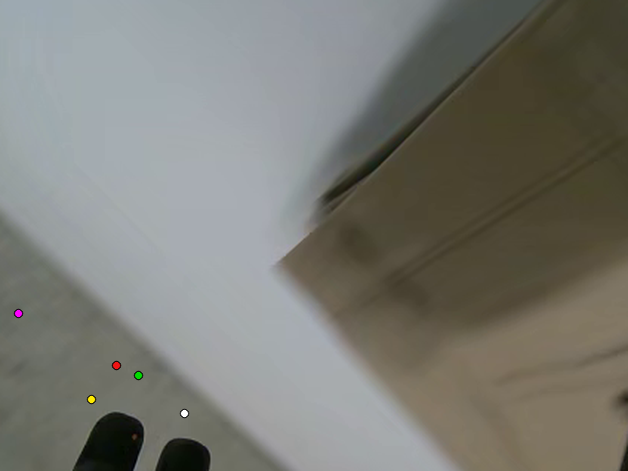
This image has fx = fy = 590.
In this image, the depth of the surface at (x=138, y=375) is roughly 0.627 m.
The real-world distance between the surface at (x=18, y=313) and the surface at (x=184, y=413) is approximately 0.200 m.
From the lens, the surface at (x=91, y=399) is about 0.612 m away.
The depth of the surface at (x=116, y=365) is 0.630 m.
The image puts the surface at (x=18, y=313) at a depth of 0.624 m.
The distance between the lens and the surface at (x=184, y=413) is 0.618 m.
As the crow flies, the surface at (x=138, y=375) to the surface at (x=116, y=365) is 0.026 m.
